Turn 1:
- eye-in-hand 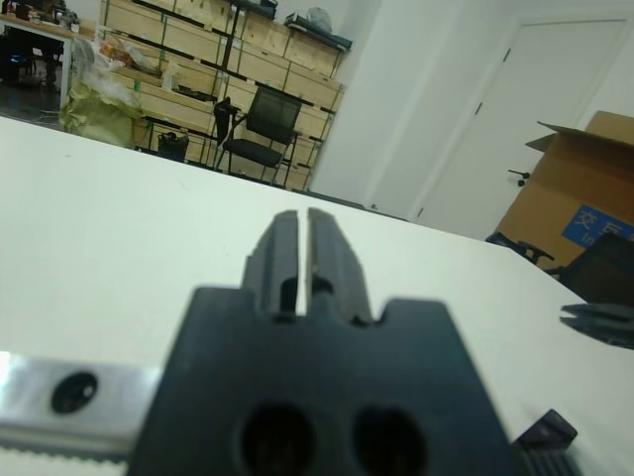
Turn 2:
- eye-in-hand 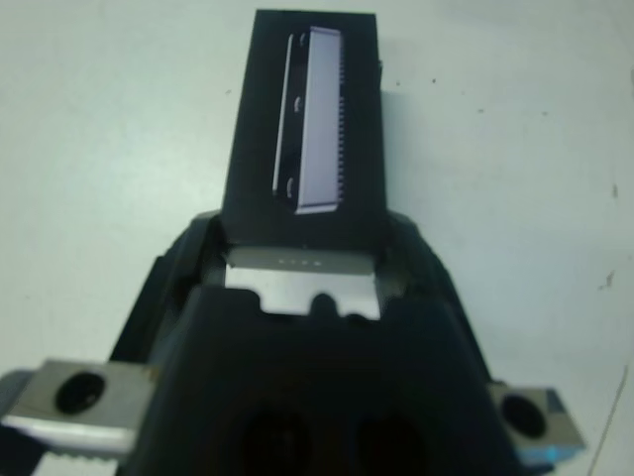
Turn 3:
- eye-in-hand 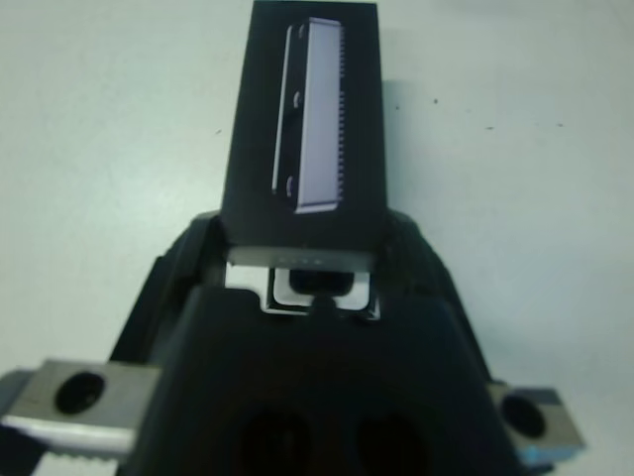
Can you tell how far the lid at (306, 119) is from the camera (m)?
Around 0.1 m.

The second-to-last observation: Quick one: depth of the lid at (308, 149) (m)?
Around 0.1 m.

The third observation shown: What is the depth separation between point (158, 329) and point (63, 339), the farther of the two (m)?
Around 0.1 m.

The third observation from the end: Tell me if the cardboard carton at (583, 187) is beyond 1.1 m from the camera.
Yes.

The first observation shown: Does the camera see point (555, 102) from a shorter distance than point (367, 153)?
Yes.

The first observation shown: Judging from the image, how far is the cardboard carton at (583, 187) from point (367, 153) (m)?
Around 1.8 m.

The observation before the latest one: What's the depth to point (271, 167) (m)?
Around 0.1 m.

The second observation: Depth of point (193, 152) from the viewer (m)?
Around 0.2 m.

